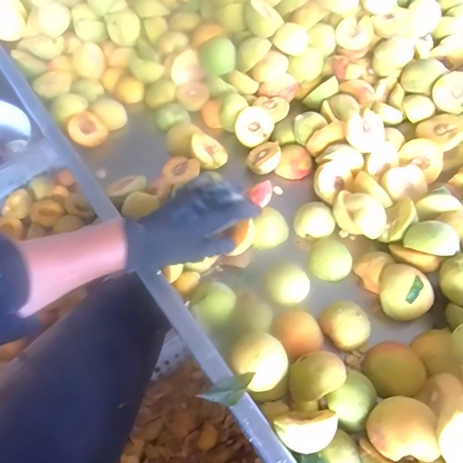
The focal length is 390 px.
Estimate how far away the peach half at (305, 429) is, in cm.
35.8
